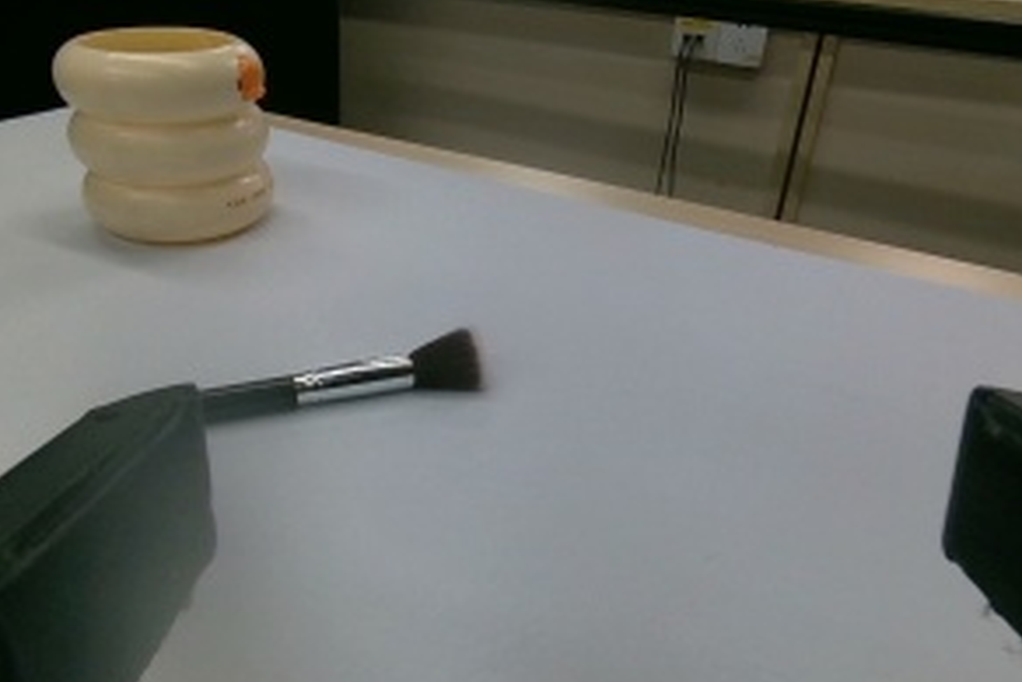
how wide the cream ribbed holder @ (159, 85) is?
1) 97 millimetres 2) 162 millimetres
1)
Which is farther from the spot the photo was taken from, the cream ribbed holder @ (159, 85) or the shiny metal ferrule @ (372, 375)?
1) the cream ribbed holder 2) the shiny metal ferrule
1)
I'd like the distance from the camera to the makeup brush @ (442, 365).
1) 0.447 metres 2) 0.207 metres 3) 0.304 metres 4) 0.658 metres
3)
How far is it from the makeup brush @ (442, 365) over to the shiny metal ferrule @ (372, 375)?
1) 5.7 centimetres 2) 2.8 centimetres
2)
